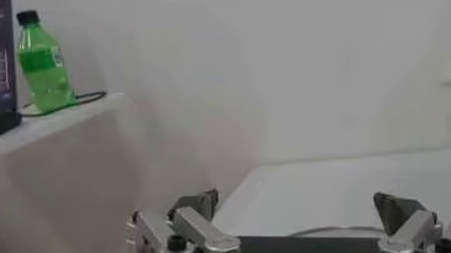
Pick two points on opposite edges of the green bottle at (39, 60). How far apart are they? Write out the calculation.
True size ≈ 6.7 cm
Opposite edges: (20, 67), (61, 54)
Apparent size = √((61 - 20)² + (67 - 54)²) = 43 px
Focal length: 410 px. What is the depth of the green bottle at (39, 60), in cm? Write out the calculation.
Depth = focal length × true size / apparent size = 410 × 6.7 / 43 = 63.9 cm
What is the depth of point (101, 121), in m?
0.940
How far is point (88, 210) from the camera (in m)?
1.031
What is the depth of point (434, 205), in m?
0.545
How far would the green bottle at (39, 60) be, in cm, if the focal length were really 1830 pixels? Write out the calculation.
Depth = focal length × true size / apparent size = 1830 × 6.7 / 43 = 285.1 cm
